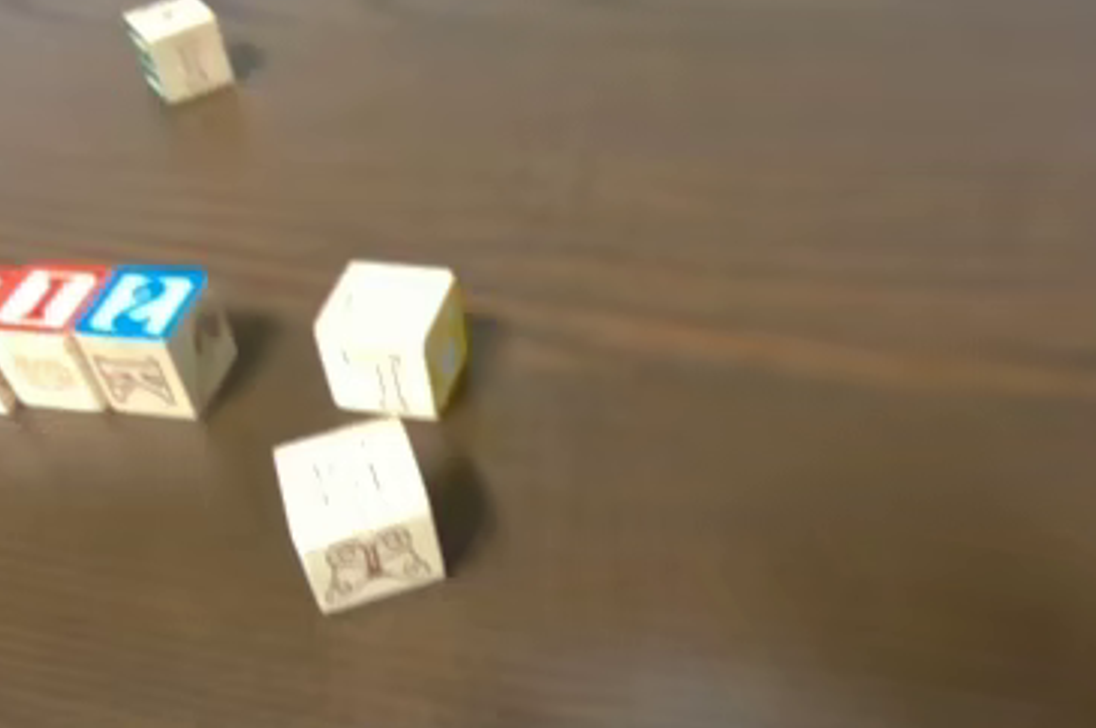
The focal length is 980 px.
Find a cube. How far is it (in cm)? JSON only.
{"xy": [392, 341], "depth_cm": 24.9}
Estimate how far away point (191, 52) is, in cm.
39.8
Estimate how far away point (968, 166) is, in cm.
32.2
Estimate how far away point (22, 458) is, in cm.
27.5
